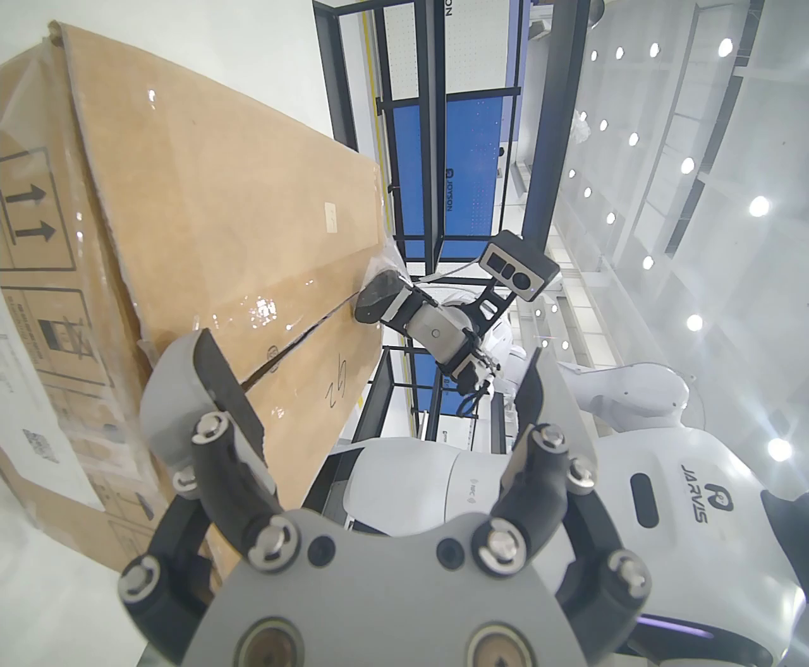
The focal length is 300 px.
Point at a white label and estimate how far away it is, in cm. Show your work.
Pixel: (330, 207)
Edge pixels: (330, 202), (331, 232)
Apparent size = √((331 − 330)² + (232 − 202)²) = 30 px
True size ≈ 2.1 cm
Distance = focal length × true size / apparent size = 300 × 2.1 / 30 = 21.0 cm
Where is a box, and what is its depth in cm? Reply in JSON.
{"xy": [161, 204], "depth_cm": 9.1}
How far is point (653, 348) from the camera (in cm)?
433.2
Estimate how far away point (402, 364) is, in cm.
391.5
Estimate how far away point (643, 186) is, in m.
4.270
